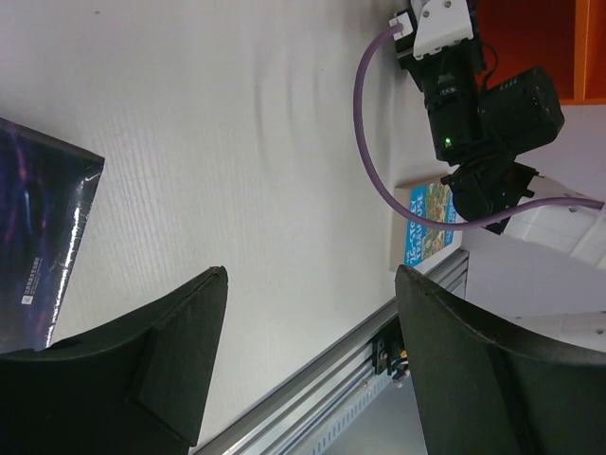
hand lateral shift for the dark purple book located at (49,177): 13 centimetres to the left
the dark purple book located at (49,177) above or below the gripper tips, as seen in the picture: above
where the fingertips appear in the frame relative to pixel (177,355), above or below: above
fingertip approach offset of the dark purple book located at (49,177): 6 centimetres
